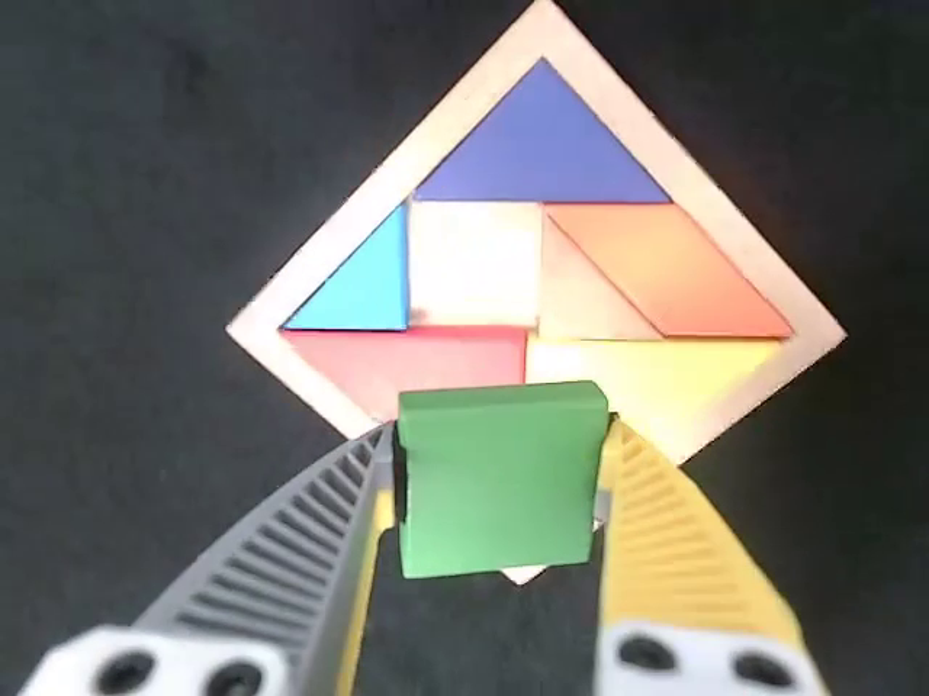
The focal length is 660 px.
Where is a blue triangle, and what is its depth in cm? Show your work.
Location: (366, 296)
Edges: (343, 265), (406, 325)
Size in pixels = sqrt((406 - 343)**2 + (325 - 265)**2) = 87 px
Actual size ~ 2.4 cm
Depth = focal length * actual size / size in pixels = 660 * 2.4 / 87 = 18.2 cm
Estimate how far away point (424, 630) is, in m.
0.220
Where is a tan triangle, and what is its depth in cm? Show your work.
Location: (582, 305)
Edges: (540, 335), (604, 276)
Size in pixels = sqrt((604 - 540)**2 + (335 - 276)**2) = 87 px
Actual size ~ 2.3 cm
Depth = focal length * actual size / size in pixels = 660 * 2.3 / 87 = 17.4 cm
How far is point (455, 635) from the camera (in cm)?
22.0
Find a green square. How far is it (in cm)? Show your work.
Location: (501, 457)
Edges: (407, 485), (595, 473)
Size in pixels = sqrt((595 - 407)**2 + (485 - 473)**2) = 188 px
Actual size ~ 3.4 cm
Depth = focal length * actual size / size in pixels = 660 * 3.4 / 188 = 11.9 cm
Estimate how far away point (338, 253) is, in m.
0.179
